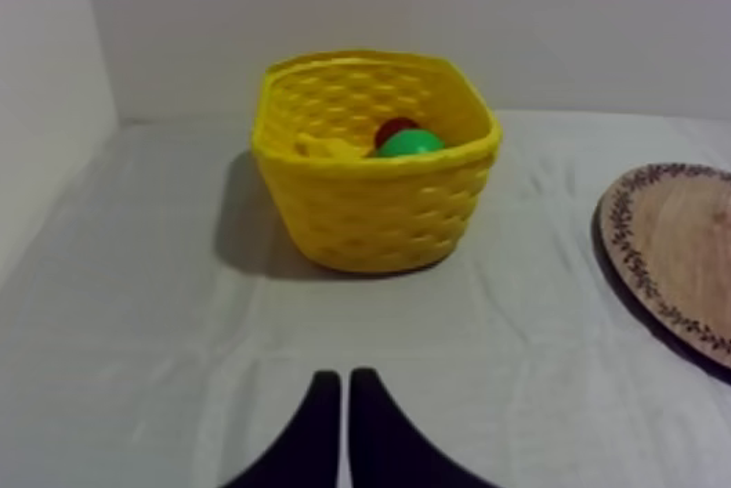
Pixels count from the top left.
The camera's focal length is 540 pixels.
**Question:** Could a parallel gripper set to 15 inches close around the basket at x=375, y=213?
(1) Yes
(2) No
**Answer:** (1)

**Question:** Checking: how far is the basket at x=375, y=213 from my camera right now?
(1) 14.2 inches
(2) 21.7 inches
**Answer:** (1)

